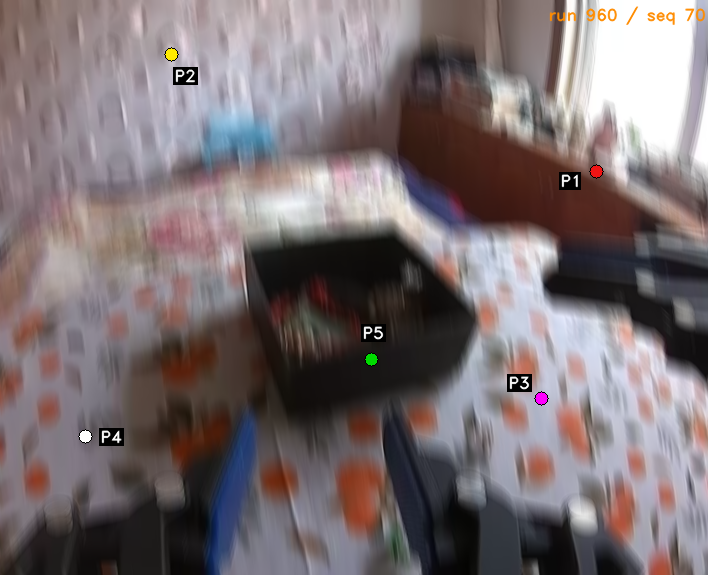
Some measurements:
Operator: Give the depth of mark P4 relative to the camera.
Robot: Roughly 7.4 in
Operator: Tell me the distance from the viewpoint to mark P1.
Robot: Roughly 46.6 in
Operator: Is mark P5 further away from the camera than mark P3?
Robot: No
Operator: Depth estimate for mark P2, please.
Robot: Roughly 58.3 in
